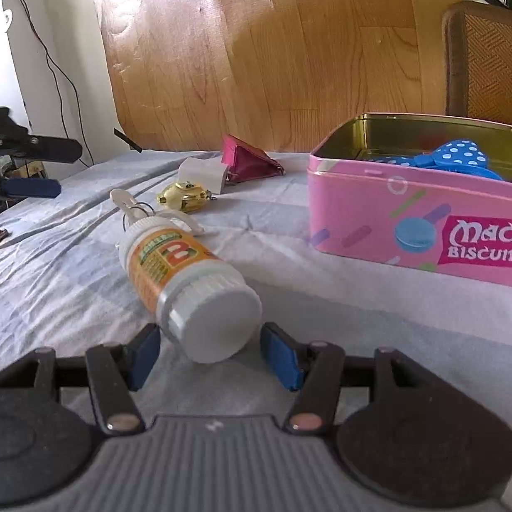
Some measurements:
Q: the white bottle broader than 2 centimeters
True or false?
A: true
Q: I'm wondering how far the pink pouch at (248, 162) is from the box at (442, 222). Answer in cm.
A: 26.5 centimeters
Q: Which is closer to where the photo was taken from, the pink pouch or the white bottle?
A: the white bottle
